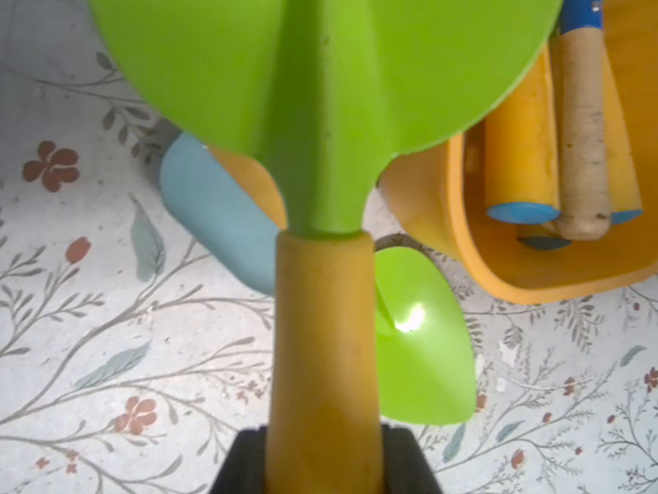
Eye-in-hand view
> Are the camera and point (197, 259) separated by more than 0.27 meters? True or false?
false
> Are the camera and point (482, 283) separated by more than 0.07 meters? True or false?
true
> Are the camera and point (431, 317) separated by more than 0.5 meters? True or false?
false
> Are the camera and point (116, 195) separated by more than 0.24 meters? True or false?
false
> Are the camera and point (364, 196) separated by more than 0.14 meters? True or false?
false
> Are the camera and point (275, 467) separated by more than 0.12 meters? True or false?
false
